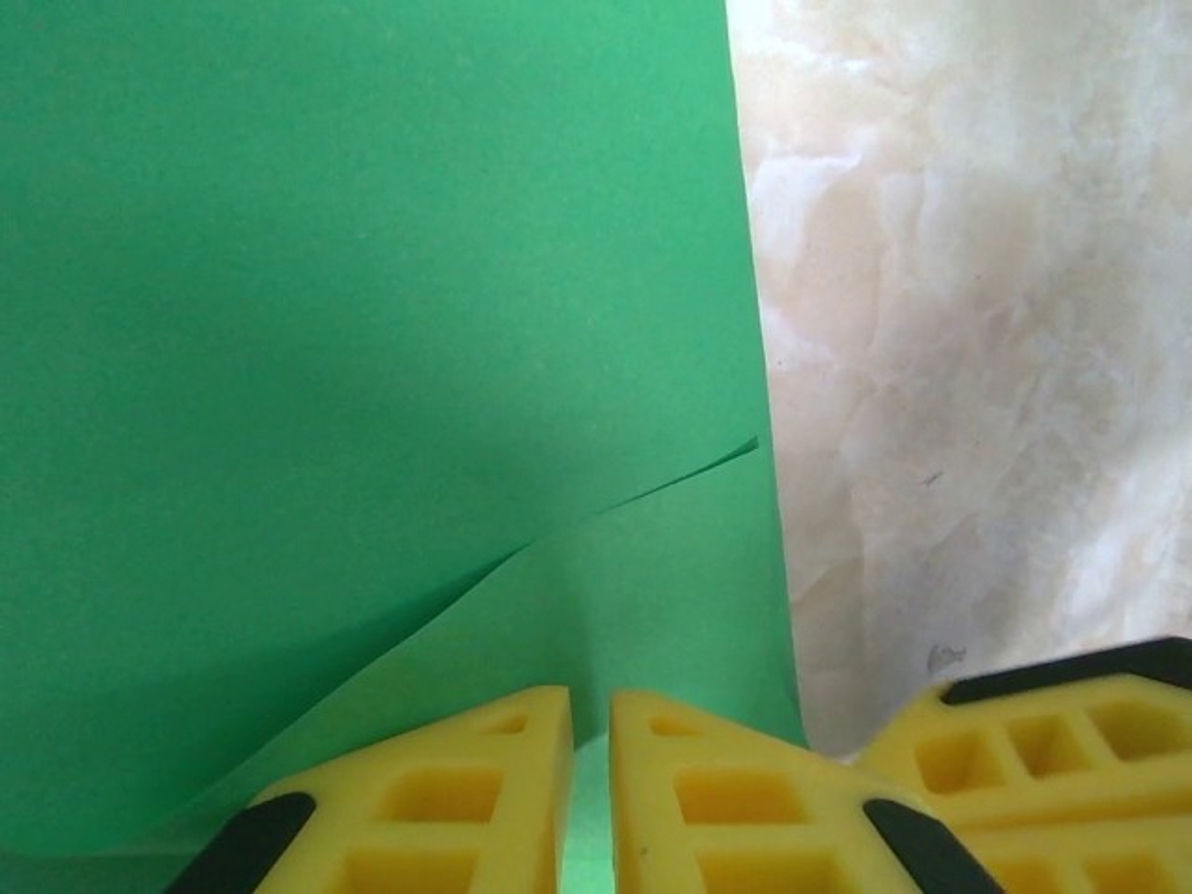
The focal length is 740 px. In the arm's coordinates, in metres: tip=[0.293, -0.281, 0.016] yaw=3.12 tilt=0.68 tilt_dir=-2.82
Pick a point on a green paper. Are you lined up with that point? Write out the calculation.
Green paper: pixel (373, 278)
Spot straight below the gripper: (587, 718)
Error right in the picture ≈ -0.024 m
Error up in the picture ≈ 0.055 m
Picture right, in the arm's axes = (cos(yaw), sin(yaw)) = (cos(3.12), sin(3.12)) = (-1.000, 0.022)
Picture up, in the arm's axes = (-sin(yaw), cos(yaw)) = (-0.022, -1.000)
Move = error right × picture right + error up × picture up = -0.024 × (-1.000, 0.022) + 0.055 × (-0.022, -1.000) = (0.023, -0.056) m
New position = tip + move = (0.293, -0.281) + (0.023, -0.056) = (0.316, -0.337) m
Distance to move = √(0.023² + (-0.056)²) = 0.061 m
Lined up (within 0.02 m)? 0.061 ≥ 0.02, so no
